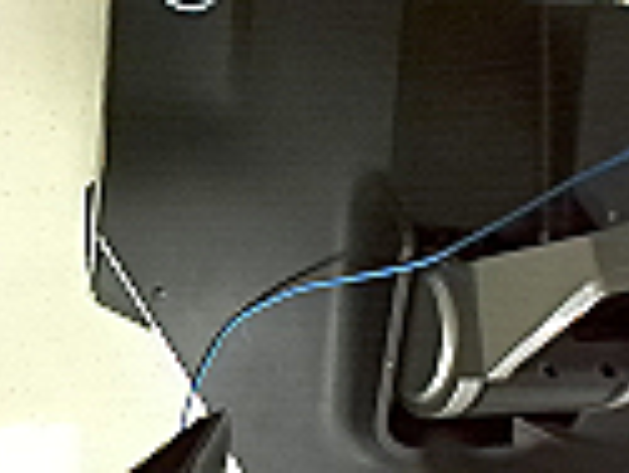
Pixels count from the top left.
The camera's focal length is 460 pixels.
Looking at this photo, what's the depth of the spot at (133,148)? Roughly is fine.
33 cm.
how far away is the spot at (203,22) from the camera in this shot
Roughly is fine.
34 cm.
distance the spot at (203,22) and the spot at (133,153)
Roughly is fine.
11 cm.
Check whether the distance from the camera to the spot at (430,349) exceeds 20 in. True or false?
False.
